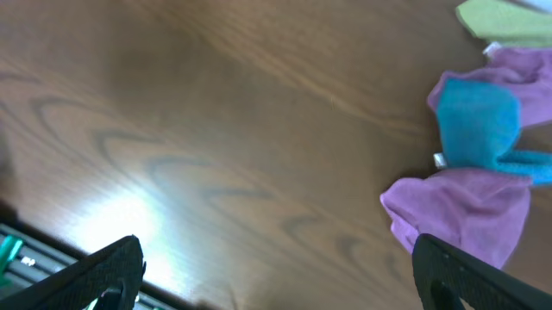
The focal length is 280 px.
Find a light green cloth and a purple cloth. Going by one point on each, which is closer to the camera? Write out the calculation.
Light green cloth: at (501, 21), depth ≈ 49.1 cm
Purple cloth: at (464, 206), depth ≈ 41.3 cm
Depths: 41.3 < 49.1
Answer: purple cloth
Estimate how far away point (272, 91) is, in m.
0.469
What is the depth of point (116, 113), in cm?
45.0
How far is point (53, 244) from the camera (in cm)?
42.0
